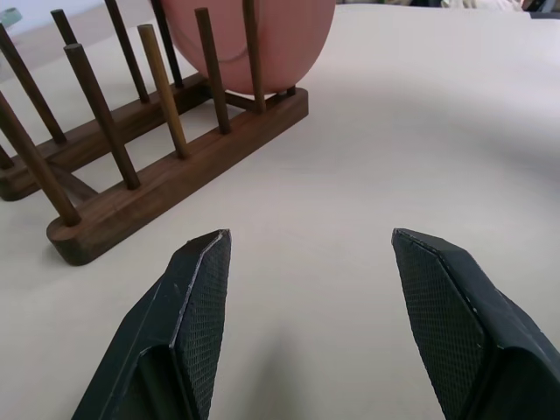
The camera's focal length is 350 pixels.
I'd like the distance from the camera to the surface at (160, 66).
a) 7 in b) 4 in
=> a)
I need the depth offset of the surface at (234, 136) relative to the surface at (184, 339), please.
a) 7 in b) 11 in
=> a)
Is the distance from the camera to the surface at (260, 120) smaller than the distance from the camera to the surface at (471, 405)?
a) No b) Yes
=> a)
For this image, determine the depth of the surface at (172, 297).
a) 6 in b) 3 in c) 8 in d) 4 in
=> b)
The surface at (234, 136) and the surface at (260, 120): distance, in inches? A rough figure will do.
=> 1 in
